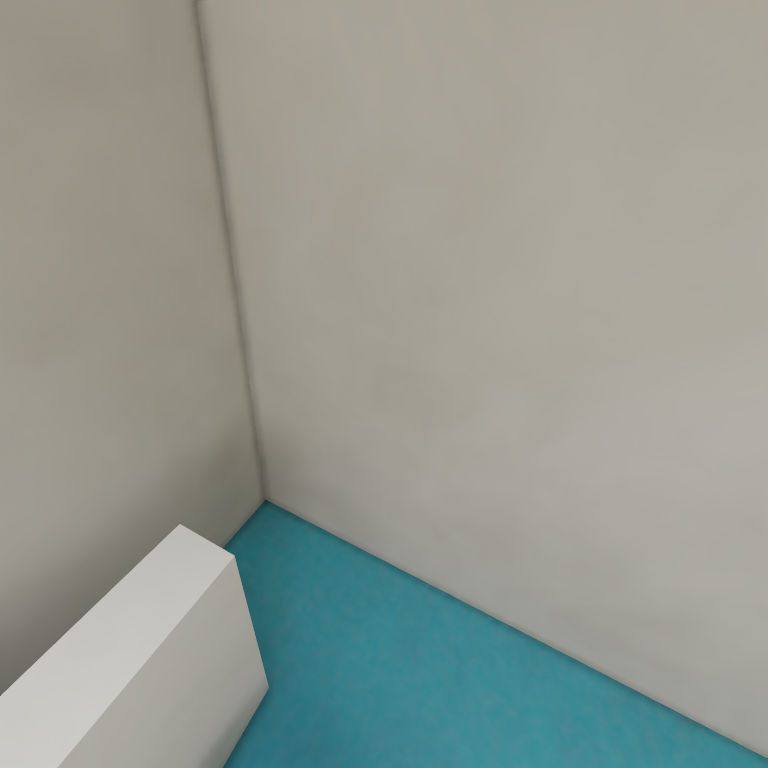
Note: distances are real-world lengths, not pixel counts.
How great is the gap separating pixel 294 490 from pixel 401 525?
535 millimetres

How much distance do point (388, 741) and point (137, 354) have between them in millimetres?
1436

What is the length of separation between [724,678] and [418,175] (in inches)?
69.11

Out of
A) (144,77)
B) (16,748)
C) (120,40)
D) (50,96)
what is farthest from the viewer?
(144,77)

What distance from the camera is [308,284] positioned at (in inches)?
42.60

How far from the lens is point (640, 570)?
3.642 feet

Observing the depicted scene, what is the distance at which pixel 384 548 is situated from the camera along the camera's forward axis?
1.657m

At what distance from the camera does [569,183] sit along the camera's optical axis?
2.305 feet

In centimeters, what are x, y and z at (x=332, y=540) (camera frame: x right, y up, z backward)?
(-24.2, -73.5, -176.3)

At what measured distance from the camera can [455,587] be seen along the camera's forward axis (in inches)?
62.14

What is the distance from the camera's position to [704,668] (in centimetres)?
120.8

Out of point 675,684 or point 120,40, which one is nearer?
point 120,40

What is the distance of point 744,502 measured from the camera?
0.874m

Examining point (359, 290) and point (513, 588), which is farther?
point (513, 588)

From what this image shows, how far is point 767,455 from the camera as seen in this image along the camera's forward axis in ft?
2.628

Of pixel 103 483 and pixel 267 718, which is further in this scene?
pixel 267 718

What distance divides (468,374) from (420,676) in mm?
1168

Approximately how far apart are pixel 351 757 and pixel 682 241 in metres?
1.665

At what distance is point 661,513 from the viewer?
982mm

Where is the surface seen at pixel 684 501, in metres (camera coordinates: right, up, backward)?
(0.750, -0.293, -0.937)

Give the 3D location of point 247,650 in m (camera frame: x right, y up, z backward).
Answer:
(-0.366, -0.715, -1.007)

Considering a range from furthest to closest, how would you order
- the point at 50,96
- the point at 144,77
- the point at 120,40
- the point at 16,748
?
the point at 144,77 > the point at 120,40 > the point at 50,96 > the point at 16,748

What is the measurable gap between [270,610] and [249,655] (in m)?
0.503
